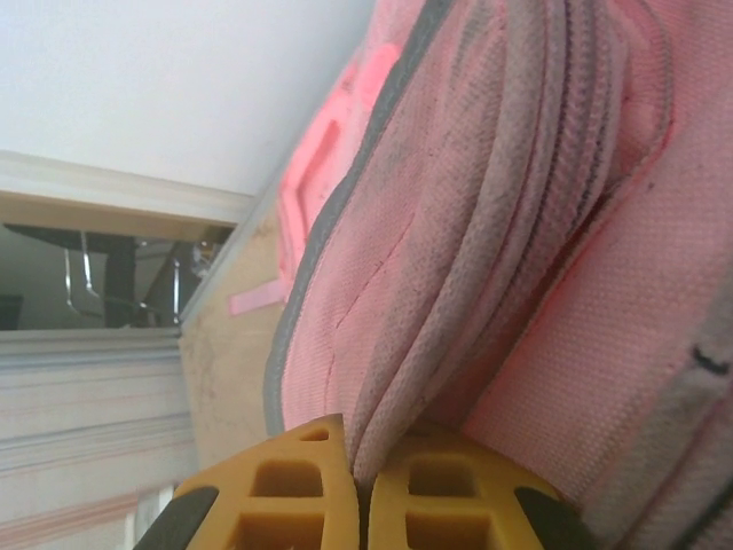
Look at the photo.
1. From where this photo was taken, how far away is pixel (274, 23)? Use centimeters.
46.5 centimetres
2. Is pixel (176, 225) at less than 30 centimetres from the camera?
No
3. Depth of pixel (37, 408) from the viewer? Use centimeters.
63.2 centimetres
4. Need to know if pixel (47, 169) is further from the camera than pixel (493, 196).
Yes
5. What depth would a depth sensor at the camera report for pixel (162, 151)? Use centimeters.
55.9 centimetres
6. How far is pixel (257, 132) from me, looking through this camera? Use centimeters.
58.4 centimetres
7. Measure how far pixel (162, 151) and pixel (493, 196) are from each other. Use centimeters.
58.3 centimetres
